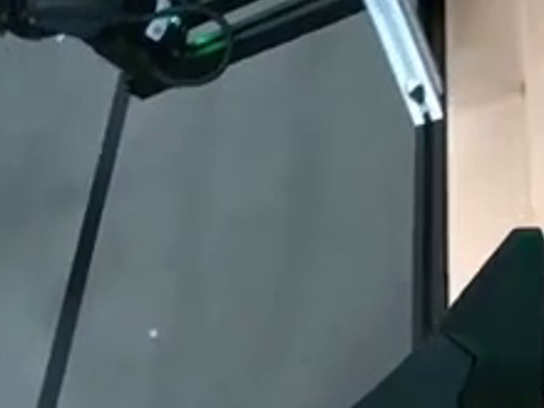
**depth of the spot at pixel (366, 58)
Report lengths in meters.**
1.84

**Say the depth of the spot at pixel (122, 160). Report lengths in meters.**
2.31

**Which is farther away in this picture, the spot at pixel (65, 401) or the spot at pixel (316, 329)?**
spot at pixel (65, 401)

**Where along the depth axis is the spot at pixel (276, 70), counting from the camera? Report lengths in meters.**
2.04

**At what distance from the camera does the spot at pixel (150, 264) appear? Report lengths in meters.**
2.04

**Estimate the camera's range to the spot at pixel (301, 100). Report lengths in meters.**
1.93

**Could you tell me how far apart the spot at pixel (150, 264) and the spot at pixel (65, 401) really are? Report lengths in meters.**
0.35

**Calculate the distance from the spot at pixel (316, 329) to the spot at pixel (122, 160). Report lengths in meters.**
0.91

